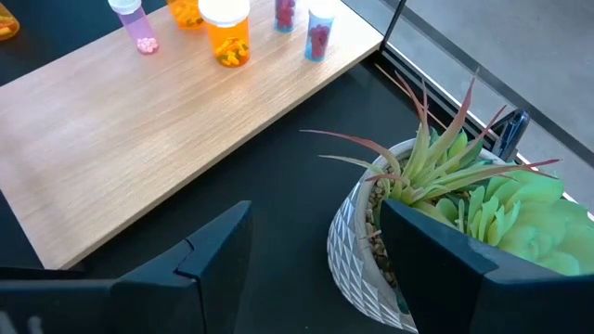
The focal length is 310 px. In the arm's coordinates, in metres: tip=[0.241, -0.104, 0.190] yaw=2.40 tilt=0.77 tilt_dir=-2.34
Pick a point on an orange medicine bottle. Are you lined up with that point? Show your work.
Orange medicine bottle: pixel (217, 14)
Spot straight below the gripper: (300, 271)
Gap right in the picture ≈ -0.076 m
Gap up in the picture ≈ 0.199 m
Picture right, in the arm's axes = (cos(yaw), sin(yaw)) = (cos(2.40), sin(2.40)) = (-0.737, 0.675)
Picture up, in the arm's axes = (-sin(yaw), cos(yaw)) = (-0.675, -0.737)
Move = gap right × picture right + gap up × picture up = -0.076 × (-0.737, 0.675) + 0.199 × (-0.675, -0.737) = (-0.078, -0.198) m
New position = tip + move = (0.241, -0.104) + (-0.078, -0.198) = (0.163, -0.302) m
Distance to move = √((-0.078)² + (-0.198)²) = 0.213 m
Lined up (within 0.02 m)? 0.213 ≥ 0.02, so no
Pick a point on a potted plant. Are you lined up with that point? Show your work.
Potted plant: pixel (484, 195)
Spot straight below the gripper: (300, 271)
Gap right in the picture ≈ 0.096 m
Gap up in the picture ≈ 0.027 m
Picture right, in the arm's axes = (cos(yaw), sin(yaw)) = (cos(2.40), sin(2.40)) = (-0.737, 0.675)
Picture up, in the arm's axes = (-sin(yaw), cos(yaw)) = (-0.675, -0.737)
Move = gap right × picture right + gap up × picture up = 0.096 × (-0.737, 0.675) + 0.027 × (-0.675, -0.737) = (-0.089, 0.045) m
New position = tip + move = (0.241, -0.104) + (-0.089, 0.045) = (0.152, -0.059) m
Distance to move = √((-0.089)² + 0.045²) = 0.100 m
Lined up (within 0.02 m)? 0.100 ≥ 0.02, so no
